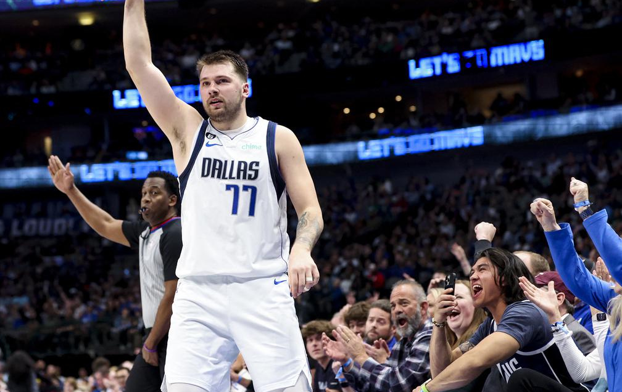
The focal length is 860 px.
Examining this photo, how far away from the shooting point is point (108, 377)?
11399 millimetres

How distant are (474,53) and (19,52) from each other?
54.0 ft

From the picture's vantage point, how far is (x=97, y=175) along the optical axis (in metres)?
28.7

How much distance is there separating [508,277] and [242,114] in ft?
6.09

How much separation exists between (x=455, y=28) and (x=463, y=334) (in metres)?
21.6

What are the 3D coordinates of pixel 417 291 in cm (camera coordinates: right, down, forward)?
(79, 71, 639)

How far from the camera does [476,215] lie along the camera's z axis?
21.8 metres

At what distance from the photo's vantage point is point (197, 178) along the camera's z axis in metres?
3.87

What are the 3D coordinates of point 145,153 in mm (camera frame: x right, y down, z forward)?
(-5527, -1410, 28589)

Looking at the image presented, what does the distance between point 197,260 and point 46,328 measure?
17527 mm

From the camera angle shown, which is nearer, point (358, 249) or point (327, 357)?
point (327, 357)

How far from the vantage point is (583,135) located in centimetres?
2448

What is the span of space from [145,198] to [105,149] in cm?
2491

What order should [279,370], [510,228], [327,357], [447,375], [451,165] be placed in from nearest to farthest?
[279,370] → [447,375] → [327,357] → [510,228] → [451,165]

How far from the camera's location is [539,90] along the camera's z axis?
27410 mm

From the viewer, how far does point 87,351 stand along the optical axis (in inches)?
767

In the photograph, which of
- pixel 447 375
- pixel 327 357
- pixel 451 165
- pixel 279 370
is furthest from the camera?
pixel 451 165

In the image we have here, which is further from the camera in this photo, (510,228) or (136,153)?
(136,153)

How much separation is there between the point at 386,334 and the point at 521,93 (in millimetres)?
23257

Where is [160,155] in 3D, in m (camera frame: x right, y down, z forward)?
(-4.97, -1.36, 28.35)

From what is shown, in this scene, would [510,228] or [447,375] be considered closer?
[447,375]

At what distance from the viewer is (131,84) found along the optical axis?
29049 millimetres

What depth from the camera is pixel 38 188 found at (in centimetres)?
3006
